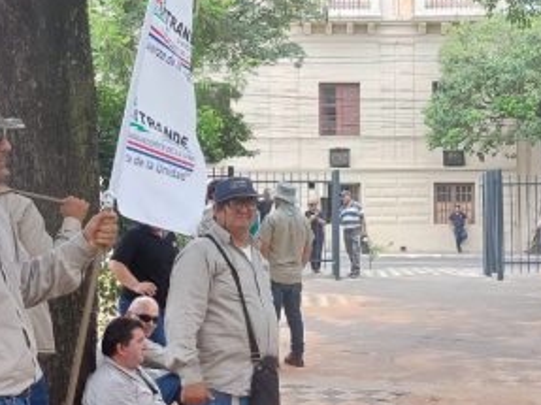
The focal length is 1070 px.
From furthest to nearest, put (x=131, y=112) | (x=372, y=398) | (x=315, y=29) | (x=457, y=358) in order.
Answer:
(x=315, y=29) → (x=457, y=358) → (x=372, y=398) → (x=131, y=112)

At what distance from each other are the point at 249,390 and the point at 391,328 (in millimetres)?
8256

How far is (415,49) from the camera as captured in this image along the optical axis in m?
31.1

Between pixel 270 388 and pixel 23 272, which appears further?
pixel 270 388

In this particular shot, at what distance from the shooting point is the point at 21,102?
16.5 ft

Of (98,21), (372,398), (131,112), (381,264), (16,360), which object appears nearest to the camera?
(16,360)

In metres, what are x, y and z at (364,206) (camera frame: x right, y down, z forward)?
(2.76, 0.11, 31.12)

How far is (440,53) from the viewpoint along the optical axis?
98.6 ft

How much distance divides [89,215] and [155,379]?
1322 millimetres

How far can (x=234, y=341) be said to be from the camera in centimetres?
410

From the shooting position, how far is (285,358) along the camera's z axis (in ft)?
31.6

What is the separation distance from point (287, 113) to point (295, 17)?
5.63 metres

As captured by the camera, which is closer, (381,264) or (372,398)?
(372,398)

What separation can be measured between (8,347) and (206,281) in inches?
50.6

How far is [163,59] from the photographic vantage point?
4161 mm

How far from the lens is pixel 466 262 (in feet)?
86.7

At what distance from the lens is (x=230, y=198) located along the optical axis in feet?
13.8

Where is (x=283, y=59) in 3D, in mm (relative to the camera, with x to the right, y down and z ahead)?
(377, -3983, 29715)

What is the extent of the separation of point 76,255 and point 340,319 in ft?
32.6

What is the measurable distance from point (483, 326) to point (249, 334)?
8.58 m

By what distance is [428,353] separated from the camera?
10.2 metres

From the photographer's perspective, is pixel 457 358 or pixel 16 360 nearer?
pixel 16 360

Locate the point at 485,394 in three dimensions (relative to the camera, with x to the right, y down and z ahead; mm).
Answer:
(1622, 1451, 8002)
